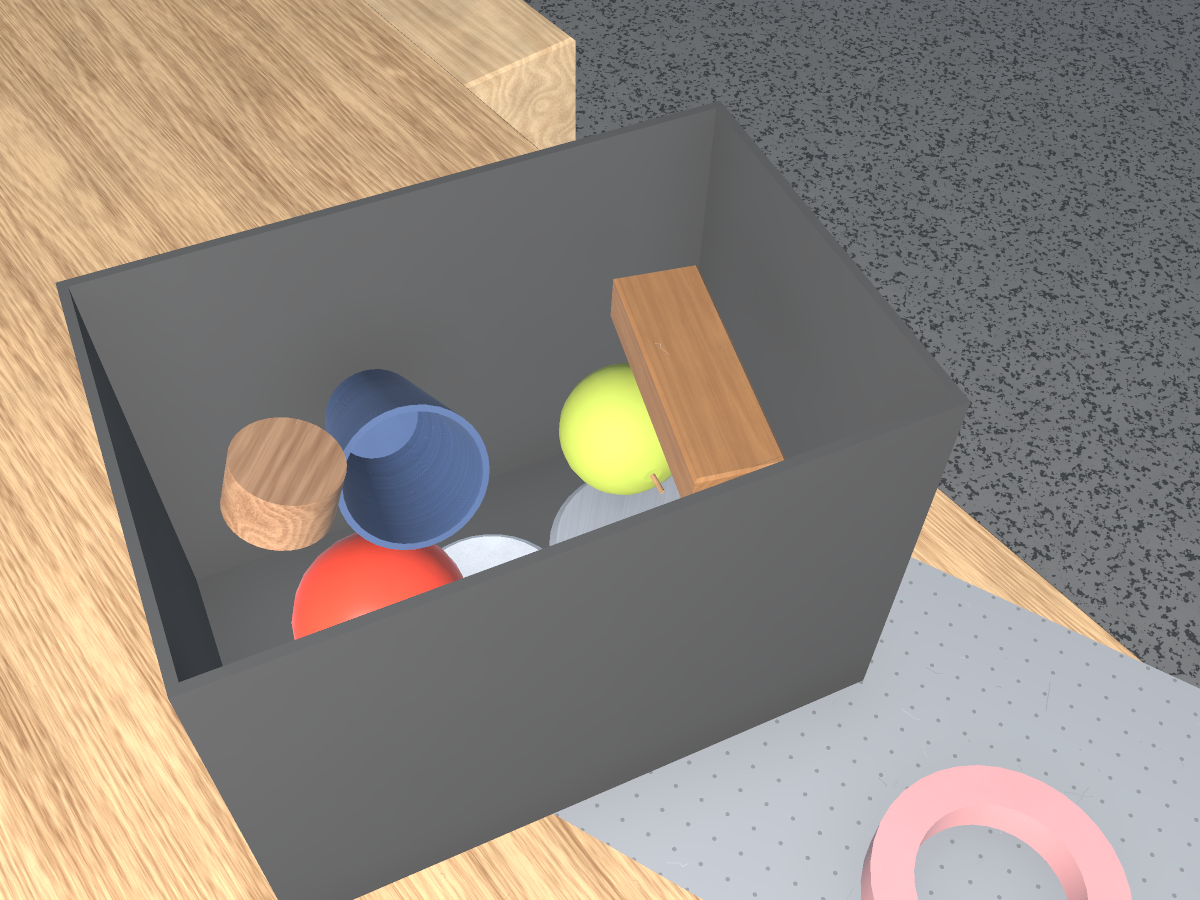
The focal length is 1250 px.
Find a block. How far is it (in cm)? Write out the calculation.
Position in the image: (691, 379)
Opposite edges: (640, 392), (737, 354)
Size in the image = √((737 - 640)² + (392 - 354)²) = 104 px
Physical size ≈ 4.6 cm
Distance from the camera = focal length · physical size / size in the image = 1250 · 4.6 / 104 = 55.3 cm
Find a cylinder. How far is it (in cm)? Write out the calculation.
Position in the image: (282, 483)
Opposite edges: (269, 549), (295, 419)
Size in the image = √((295 - 269)² + (549 - 419)²) = 133 px
Physical size ≈ 5.5 cm
Distance from the camera = focal length · physical size / size in the image = 1250 · 5.5 / 133 = 51.7 cm
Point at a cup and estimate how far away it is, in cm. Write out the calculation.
Position in the image: (404, 461)
Opposite edges: (395, 373), (424, 546)
Size in the image = √((424 - 395)² + (546 - 373)²) = 175 px
Physical size ≈ 8.2 cm
Distance from the camera = focal length · physical size / size in the image = 1250 · 8.2 / 175 = 58.6 cm
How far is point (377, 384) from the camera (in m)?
0.572
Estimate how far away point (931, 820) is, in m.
0.572
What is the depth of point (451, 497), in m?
0.573
